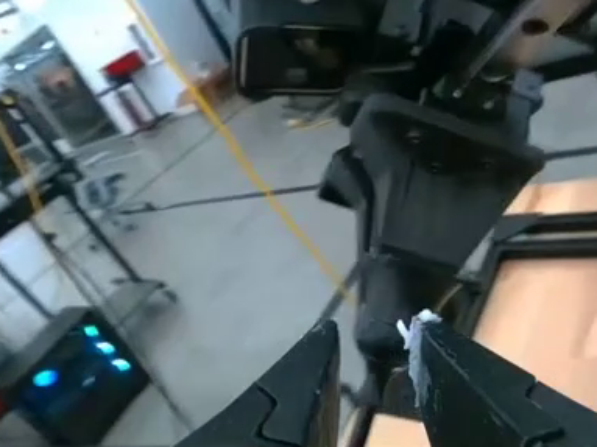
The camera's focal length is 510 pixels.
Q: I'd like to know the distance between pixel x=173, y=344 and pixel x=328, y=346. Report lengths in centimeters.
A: about 267.5cm
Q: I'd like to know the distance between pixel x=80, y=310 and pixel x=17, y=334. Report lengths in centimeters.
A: about 56.5cm
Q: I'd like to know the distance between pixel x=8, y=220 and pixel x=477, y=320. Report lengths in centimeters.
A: about 245.4cm
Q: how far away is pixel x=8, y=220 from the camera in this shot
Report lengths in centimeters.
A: about 246.0cm
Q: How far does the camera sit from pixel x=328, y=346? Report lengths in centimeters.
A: about 8.9cm
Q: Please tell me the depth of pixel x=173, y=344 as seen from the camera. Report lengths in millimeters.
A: about 2612mm
